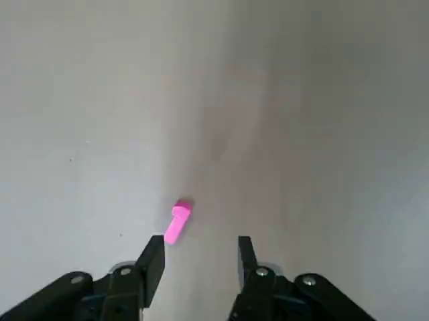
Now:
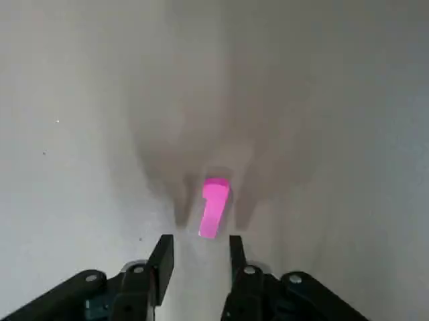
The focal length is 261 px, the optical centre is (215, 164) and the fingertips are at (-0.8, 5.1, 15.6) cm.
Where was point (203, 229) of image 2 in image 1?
[167, 238]
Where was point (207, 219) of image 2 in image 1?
[171, 229]
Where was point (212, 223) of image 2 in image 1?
[173, 235]
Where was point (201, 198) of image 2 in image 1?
[170, 215]
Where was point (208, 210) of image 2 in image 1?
[173, 224]
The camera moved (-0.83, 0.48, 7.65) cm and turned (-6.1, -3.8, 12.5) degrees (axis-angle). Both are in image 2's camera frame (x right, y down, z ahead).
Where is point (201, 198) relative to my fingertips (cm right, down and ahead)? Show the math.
In image 1: (170, 215)
Lens distortion: small
Corrected for the turn = (170, 215) rotated by (6.1, 3.8, -12.5) degrees = (197, 193)
Parallax in y = 193 - 198 = -5 px, too small to triangulate
Depth ~ 16.8 cm
Right of the camera = (x - centre x) * depth / focal length = (201 - 215) * 16.8 / 261 = -0.9 cm
Down from the camera = (y - centre y) * depth / focal length = (198 - 164) * 16.8 / 261 = 2.2 cm
Offset = (right, down, depth) - fingertips = (-0.9, 2.2, 16.8) - (-0.8, 5.1, 15.6) = (-0.1, -2.9, 1.2) cm
Would the fingertips close on that exact spot? no
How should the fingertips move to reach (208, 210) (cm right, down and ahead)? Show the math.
In image 1: (173, 224)
Lens distortion: small
Corrected for the turn = (173, 224) rotated by (6.1, 3.8, -12.5) degrees = (202, 201)
Parallax in y = 201 - 210 = -9 px, too small to triangulate
Depth ~ 16.0 cm
Right of the camera = (x - centre x) * depth / focal length = (208 - 215) * 16.0 / 261 = -0.4 cm
Down from the camera = (y - centre y) * depth / focal length = (210 - 164) * 16.0 / 261 = 2.8 cm
Offset = (right, down, depth) - fingertips = (-0.4, 2.8, 16.0) - (-0.8, 5.1, 15.6) = (0.4, -2.3, 0.4) cm
Would the fingertips close on that exact spot? no
